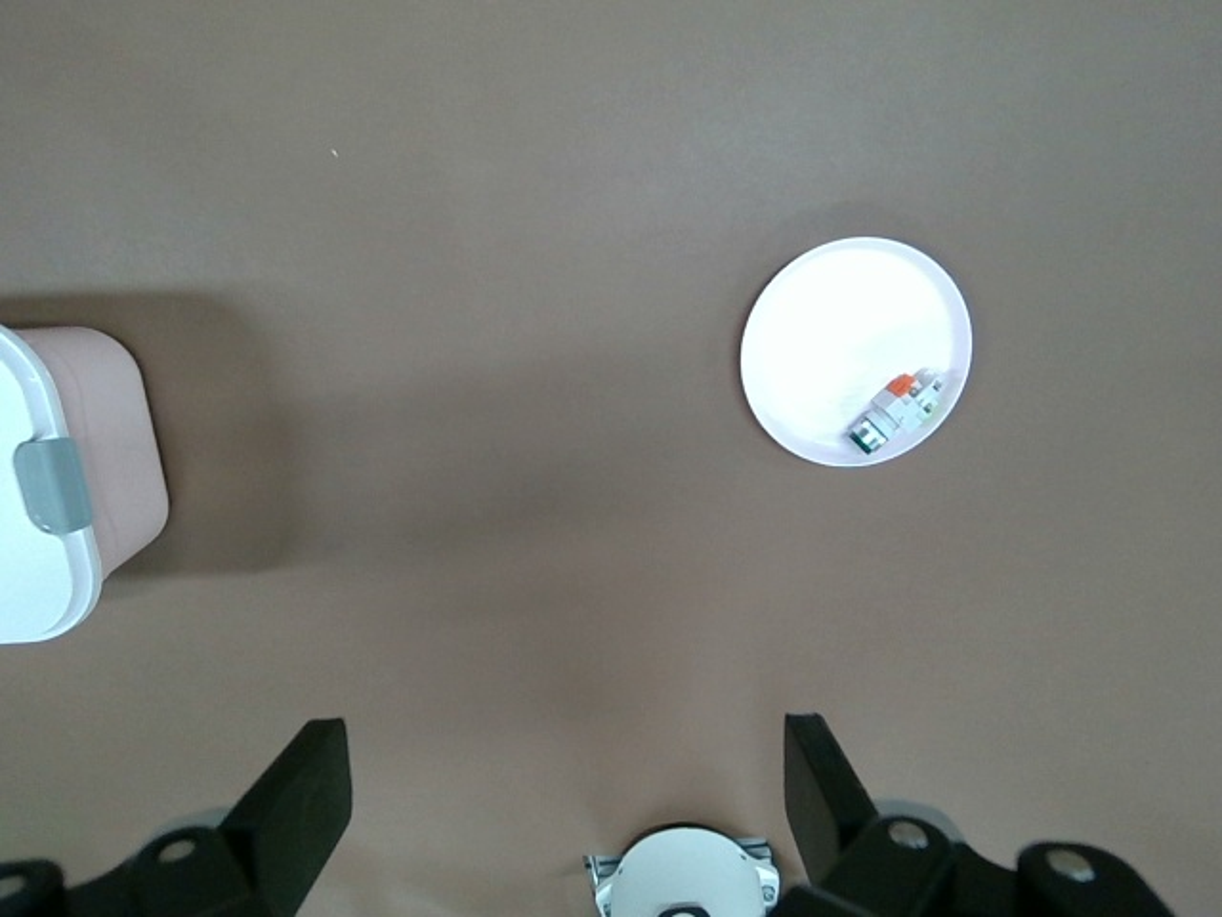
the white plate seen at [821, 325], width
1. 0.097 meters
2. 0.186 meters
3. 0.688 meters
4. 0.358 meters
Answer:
2.
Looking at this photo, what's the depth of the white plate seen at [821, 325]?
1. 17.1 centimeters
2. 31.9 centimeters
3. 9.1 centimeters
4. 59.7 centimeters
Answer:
4.
